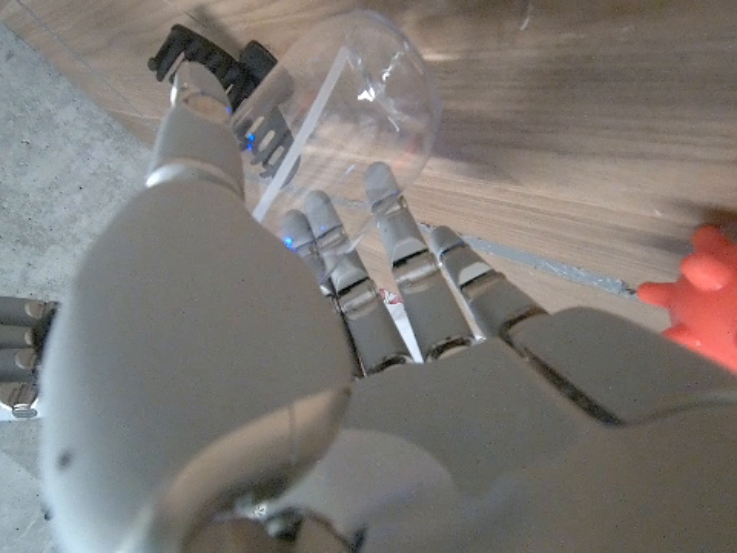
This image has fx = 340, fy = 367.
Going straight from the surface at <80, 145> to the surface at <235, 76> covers sixty-seven centimetres.
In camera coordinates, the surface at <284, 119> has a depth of twelve centimetres.
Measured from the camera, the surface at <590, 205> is nineteen centimetres away.
